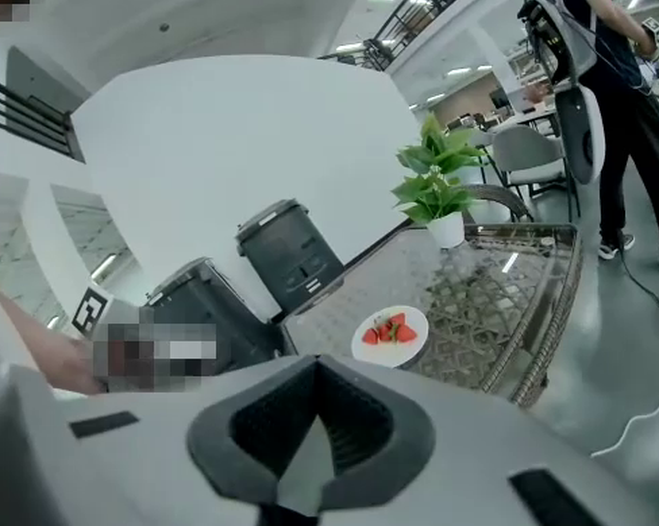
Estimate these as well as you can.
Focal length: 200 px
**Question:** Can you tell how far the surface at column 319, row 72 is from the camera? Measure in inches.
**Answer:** Approximately 68.2 inches

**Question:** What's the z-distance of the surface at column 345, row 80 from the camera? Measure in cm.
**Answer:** Approximately 182.8 centimetres

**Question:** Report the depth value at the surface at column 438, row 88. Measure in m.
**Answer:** Approximately 3.840 metres

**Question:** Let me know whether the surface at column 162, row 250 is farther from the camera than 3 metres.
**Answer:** No

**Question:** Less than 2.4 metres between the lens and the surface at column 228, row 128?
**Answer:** Yes

